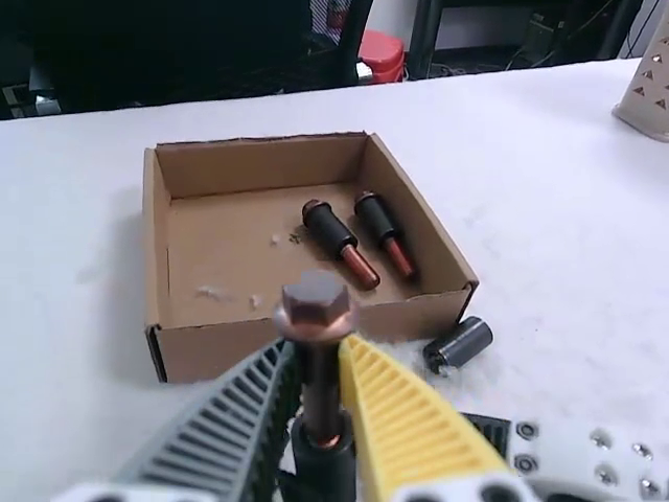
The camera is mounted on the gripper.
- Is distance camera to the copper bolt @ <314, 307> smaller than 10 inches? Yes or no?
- Yes.
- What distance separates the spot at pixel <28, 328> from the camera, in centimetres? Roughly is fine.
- It's roughly 25 centimetres from the lens.
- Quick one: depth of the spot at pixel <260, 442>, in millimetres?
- The camera is 88 millimetres from the spot at pixel <260, 442>.
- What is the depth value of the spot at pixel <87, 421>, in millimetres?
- That's 213 millimetres.
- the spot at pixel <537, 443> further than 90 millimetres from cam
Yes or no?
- Yes.
